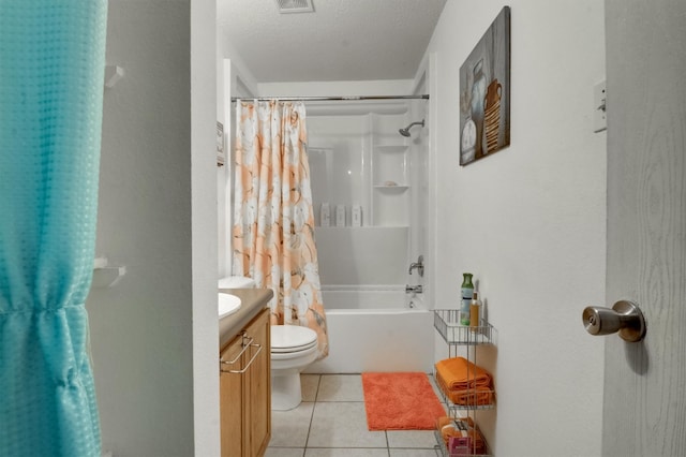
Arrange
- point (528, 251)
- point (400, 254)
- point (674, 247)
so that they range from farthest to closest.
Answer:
1. point (400, 254)
2. point (528, 251)
3. point (674, 247)

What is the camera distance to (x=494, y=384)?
4.97 feet

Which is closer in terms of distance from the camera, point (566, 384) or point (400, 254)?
point (566, 384)

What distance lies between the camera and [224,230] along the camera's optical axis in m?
2.68

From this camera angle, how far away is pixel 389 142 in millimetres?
3637

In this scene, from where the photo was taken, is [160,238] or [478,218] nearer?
[160,238]

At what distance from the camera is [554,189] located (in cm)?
107

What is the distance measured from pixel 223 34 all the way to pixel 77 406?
2699 mm

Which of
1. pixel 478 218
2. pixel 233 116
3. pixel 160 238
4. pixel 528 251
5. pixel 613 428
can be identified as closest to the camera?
pixel 613 428

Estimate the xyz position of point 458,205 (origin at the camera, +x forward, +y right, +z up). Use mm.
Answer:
(2037, 651, 130)

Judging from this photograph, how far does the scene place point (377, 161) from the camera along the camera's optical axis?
3678 millimetres

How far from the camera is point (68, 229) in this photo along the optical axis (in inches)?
14.9

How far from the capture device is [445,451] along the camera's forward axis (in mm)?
1686

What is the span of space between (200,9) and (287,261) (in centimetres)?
200

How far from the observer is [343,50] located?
2787mm

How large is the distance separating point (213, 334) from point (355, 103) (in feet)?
9.99

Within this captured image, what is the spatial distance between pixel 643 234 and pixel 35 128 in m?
0.78

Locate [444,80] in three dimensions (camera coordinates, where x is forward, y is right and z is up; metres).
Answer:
(2.33, 0.65, 0.95)

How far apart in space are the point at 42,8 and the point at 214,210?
21.3 inches

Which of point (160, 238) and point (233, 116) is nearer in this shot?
point (160, 238)

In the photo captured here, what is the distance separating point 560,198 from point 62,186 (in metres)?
1.14

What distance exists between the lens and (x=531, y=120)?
3.97ft

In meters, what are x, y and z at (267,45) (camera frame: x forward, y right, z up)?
(2.70, -0.57, 1.37)
